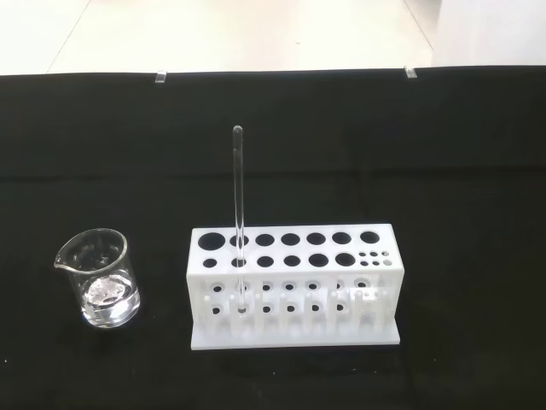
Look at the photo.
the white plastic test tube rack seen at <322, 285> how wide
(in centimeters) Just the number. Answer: 13.1
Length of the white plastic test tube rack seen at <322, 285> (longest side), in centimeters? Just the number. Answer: 22.5
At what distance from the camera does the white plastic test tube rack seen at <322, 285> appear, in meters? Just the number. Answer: 0.554
